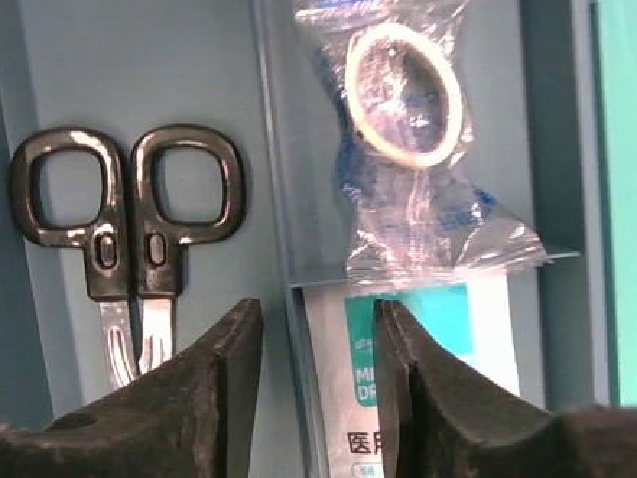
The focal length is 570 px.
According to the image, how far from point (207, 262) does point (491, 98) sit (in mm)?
91

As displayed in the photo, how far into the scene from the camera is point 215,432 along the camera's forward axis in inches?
3.55

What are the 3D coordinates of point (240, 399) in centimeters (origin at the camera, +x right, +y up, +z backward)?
(-1.5, -3.2, -11.3)

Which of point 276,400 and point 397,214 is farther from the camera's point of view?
point 276,400

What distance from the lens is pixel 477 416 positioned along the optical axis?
72mm

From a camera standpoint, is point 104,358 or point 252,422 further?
point 104,358

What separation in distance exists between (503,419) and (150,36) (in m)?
0.133

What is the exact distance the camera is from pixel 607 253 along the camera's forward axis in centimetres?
14.4

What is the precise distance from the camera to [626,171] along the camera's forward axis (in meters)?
0.175

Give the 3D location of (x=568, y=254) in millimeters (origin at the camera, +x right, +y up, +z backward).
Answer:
(64, -4, -142)

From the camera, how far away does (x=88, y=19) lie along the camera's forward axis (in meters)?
0.153

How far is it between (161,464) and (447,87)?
11.5 centimetres

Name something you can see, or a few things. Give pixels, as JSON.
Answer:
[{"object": "white-and-teal gauze packet", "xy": [436, 322]}, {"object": "clear bag", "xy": [402, 98]}]

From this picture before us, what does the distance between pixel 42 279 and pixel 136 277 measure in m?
0.026

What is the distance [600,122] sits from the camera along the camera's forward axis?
6.13 inches

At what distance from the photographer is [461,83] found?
0.153 metres

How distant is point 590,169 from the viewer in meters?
0.136
